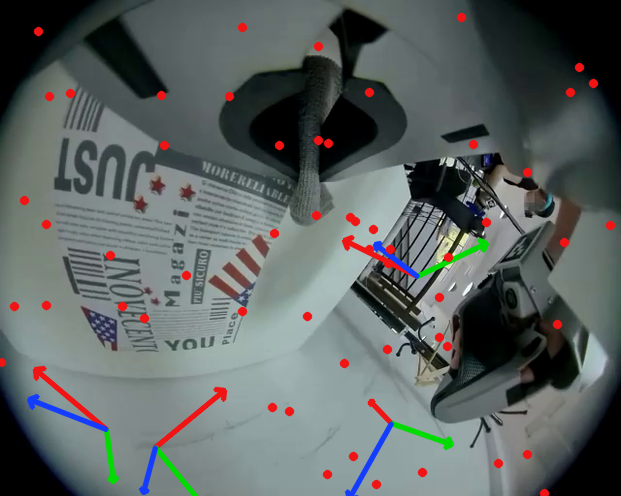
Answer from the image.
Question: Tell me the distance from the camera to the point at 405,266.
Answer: About 280.2 centimeters.

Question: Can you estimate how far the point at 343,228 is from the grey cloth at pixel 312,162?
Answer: About 15.3 centimeters.

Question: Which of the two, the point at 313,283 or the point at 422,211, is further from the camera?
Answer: The point at 422,211.

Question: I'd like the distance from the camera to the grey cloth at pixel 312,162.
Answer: About 9.0 centimeters.

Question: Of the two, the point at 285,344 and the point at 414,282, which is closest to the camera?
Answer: The point at 285,344.

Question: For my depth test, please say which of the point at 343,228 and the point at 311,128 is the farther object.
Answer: The point at 343,228.

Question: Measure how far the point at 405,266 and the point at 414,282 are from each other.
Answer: About 44.5 centimeters.

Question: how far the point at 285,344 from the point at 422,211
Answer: About 319.8 centimeters.

